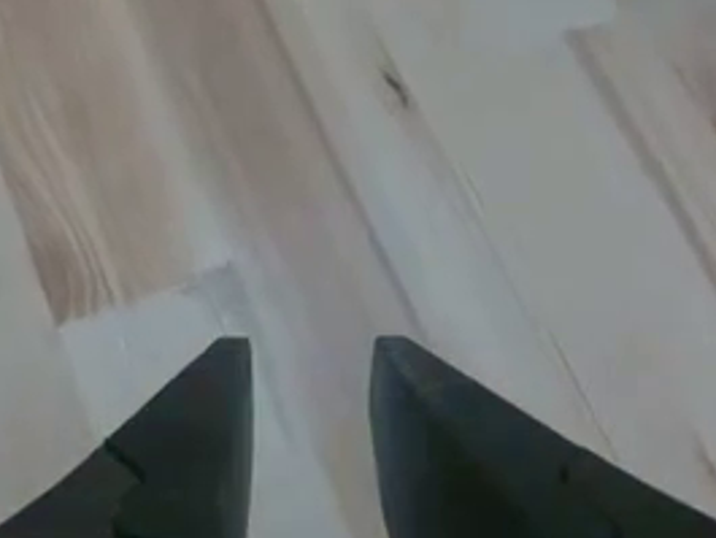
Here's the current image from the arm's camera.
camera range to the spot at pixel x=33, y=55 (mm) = 206
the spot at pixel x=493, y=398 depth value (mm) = 91
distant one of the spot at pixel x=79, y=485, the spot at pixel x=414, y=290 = spot at pixel x=414, y=290
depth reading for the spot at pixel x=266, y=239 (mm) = 207
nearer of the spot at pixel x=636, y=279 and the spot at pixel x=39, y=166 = spot at pixel x=39, y=166
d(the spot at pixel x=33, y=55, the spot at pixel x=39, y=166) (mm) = 30
